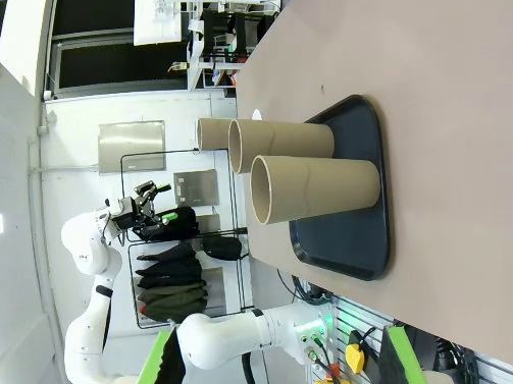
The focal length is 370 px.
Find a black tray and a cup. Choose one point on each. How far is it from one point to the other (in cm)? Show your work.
Black tray: pixel (347, 242), depth ≈ 58.4 cm
Cup: pixel (252, 138), depth ≈ 54.2 cm
Difference in the image plane ≈ 21.7 cm
Depth difference = 58.4 − 54.2 = 4.2 cm
Straight-line distance = √(difference in the image plane² + depth difference²) = √(21.7² + 4.2²) = 22.1 cm
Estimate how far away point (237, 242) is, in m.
4.091
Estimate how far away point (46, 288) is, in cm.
342.8
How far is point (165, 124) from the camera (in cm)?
401.3
